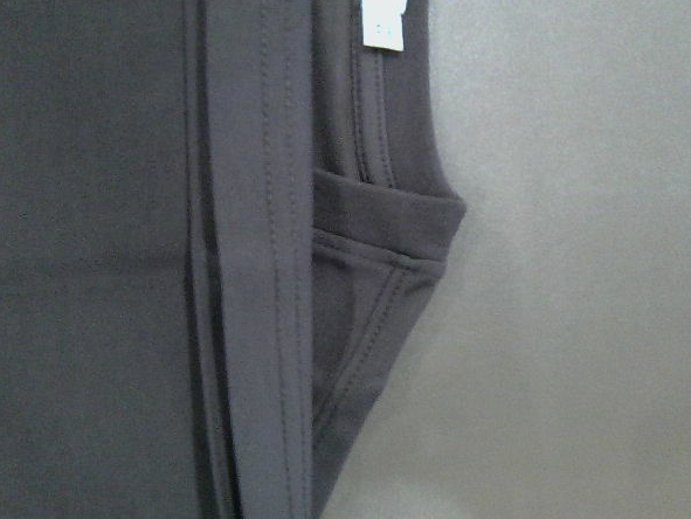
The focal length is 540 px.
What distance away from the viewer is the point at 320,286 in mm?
157

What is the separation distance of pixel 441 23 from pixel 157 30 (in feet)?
0.271

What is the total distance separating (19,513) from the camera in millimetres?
147

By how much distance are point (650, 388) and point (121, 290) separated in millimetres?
166

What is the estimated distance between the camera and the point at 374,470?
0.527ft

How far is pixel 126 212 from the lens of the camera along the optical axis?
15.2 cm

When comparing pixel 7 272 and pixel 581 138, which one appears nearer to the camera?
pixel 7 272

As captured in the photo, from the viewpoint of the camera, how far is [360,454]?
0.160 meters

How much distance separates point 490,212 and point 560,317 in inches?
1.59

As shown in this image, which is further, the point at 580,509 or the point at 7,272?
the point at 580,509

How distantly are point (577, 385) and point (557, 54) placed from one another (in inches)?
4.11

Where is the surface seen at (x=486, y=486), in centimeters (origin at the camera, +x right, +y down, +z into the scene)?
(4.4, 7.0, 16.6)

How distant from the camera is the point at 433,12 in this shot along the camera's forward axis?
0.536 feet

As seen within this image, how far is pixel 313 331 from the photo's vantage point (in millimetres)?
157

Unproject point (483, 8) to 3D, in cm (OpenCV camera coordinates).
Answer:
(4.2, -7.7, 16.6)

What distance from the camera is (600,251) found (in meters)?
0.171

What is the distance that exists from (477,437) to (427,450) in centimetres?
1.6

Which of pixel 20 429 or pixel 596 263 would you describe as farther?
pixel 596 263

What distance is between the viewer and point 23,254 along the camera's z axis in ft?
0.487

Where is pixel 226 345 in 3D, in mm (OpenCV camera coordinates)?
(-33, 24, 152)

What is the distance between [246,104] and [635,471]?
167 mm
